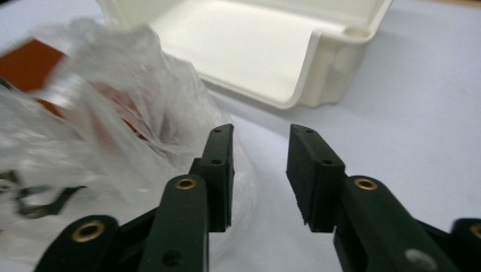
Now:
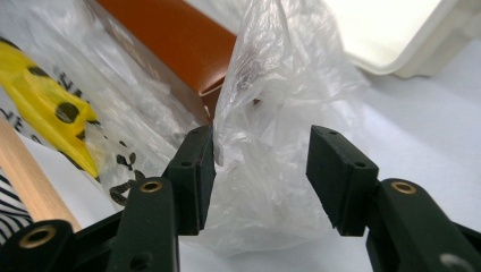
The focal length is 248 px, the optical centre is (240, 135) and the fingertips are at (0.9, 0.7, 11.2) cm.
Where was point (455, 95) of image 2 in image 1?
[358, 117]
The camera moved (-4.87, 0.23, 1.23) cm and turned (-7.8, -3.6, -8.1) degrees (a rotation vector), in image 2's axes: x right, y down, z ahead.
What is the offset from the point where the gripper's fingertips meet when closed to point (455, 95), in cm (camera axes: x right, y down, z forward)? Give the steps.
Same point in image 1: (358, 117)
Lens distortion: small
Corrected for the turn = (358, 117) rotated by (7.8, 3.6, 8.1) degrees = (384, 100)
Disparity in x = 384 - 455 = -71 px
Pixels from centre = 384 - 240 = 144 px
Depth = (focal length × move right - pixels from centre × move ahead) / disparity = (248 × (-4.87) - 144 × 1.23) / (-71) = (-1207.76 - 177.12) / (-71) = -1384.88 / (-71) = 19.5 cm
Right of the camera ≈ 17.1 cm
Down from the camera ≈ -3.2 cm
Offset = (right, down, depth) - fingertips = (17.1, -3.2, 19.5) - (0.9, 0.7, 11.2) = (16.2, -3.9, 8.3) cm
Between the fingers? no
